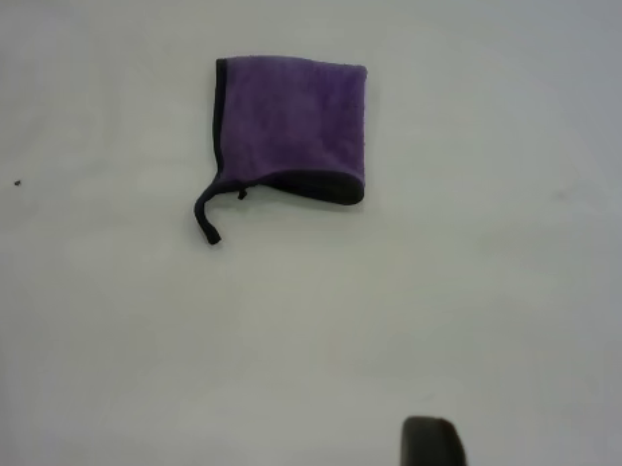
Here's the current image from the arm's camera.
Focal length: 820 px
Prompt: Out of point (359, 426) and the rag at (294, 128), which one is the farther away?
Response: the rag at (294, 128)

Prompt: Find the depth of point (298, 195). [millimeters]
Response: around 566 mm

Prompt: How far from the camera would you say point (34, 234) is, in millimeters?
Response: around 542 mm

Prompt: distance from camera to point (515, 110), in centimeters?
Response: around 61.1 cm

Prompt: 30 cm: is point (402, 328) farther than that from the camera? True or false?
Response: true

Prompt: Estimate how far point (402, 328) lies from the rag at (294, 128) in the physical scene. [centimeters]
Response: around 16.5 cm

